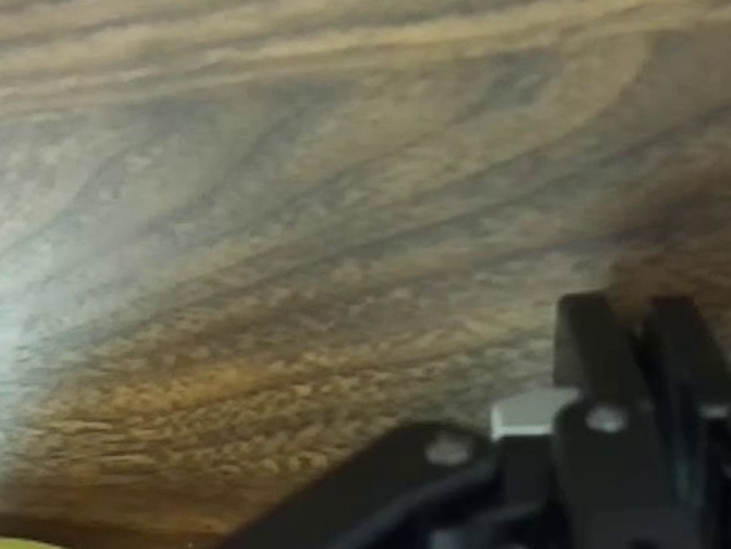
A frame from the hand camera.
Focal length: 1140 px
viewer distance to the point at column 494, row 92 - 18.7 centimeters.
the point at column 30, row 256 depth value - 24.0 centimeters.
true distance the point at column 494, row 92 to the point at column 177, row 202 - 6.9 centimeters.
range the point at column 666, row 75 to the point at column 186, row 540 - 13.9 centimeters.
